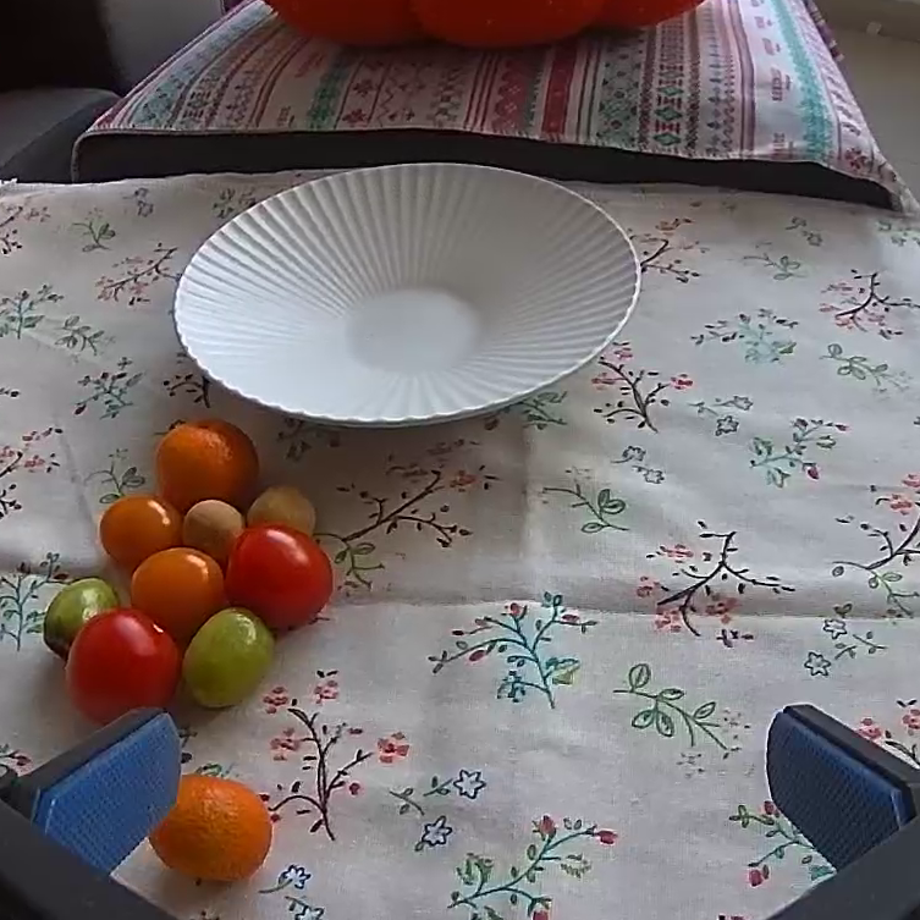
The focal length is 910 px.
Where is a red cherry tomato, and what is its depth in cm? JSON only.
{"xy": [280, 574], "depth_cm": 31.1}
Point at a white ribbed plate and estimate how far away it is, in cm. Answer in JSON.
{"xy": [408, 292], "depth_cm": 45.3}
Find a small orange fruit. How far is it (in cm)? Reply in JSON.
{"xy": [219, 827], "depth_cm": 24.3}
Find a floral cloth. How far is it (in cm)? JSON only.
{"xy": [918, 480], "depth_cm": 35.9}
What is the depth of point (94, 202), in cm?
52.2
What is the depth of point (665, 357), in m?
0.423
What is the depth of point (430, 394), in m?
0.380
